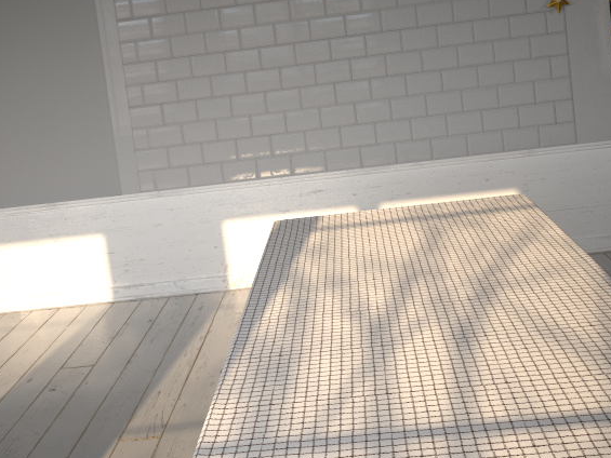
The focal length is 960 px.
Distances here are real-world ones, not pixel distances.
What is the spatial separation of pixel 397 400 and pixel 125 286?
13.2 ft

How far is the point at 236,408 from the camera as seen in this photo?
163 centimetres

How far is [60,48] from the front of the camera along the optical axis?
517 centimetres

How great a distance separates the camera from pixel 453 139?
5159 mm

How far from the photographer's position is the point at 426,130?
16.9 feet

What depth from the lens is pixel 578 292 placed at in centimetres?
202

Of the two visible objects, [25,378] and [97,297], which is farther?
[97,297]

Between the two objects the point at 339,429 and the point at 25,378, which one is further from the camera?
the point at 25,378

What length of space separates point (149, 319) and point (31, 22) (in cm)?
175

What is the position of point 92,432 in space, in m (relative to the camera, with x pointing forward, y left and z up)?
(3.64, 0.79, -0.75)

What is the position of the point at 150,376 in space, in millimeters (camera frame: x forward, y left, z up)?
(4160, 662, -625)

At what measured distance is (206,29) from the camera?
509cm

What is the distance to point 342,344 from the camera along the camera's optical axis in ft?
6.16

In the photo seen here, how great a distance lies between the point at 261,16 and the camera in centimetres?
506

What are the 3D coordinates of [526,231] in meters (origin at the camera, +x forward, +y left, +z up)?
(2.58, -0.59, 0.00)

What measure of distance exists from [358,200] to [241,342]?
3370 mm

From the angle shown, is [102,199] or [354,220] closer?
[354,220]

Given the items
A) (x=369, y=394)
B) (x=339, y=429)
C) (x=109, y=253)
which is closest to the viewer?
(x=339, y=429)

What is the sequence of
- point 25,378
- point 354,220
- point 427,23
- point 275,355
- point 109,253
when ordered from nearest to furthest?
1. point 275,355
2. point 354,220
3. point 25,378
4. point 427,23
5. point 109,253

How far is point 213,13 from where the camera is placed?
5.06 m

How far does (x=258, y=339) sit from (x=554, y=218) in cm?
360

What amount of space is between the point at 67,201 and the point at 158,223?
52cm

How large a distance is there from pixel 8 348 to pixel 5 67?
1.55 meters
